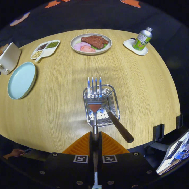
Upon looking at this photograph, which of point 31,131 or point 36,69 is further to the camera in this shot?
point 36,69

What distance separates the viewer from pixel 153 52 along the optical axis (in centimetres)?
38.6

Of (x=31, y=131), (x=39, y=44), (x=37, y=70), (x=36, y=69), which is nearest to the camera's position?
(x=31, y=131)

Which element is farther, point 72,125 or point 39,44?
point 39,44

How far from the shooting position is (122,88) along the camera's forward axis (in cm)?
30.9

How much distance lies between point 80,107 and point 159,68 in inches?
17.78

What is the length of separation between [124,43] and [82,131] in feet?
1.729

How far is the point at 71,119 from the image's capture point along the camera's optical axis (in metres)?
0.275

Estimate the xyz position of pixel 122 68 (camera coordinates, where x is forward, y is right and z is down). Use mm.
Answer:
(335, 117, -126)

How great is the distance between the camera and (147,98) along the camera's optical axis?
298 mm

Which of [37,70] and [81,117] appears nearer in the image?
[81,117]

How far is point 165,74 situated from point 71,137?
22.30 inches

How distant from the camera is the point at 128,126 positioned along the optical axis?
0.268m

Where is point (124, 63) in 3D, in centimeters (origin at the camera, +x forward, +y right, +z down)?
(34.4, 13.4, -15.9)

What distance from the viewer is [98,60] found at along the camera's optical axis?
1.132 ft

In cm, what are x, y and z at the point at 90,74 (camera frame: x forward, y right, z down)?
(32.4, -1.5, -9.0)

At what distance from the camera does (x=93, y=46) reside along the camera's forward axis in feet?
1.172

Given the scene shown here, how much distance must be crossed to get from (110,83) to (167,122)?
13.18 inches

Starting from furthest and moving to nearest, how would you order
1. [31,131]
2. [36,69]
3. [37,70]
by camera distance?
1. [37,70]
2. [36,69]
3. [31,131]

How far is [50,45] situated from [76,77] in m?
0.317

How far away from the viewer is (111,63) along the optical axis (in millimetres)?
342

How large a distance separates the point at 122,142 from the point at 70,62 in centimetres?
42.2

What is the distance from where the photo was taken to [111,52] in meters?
0.363
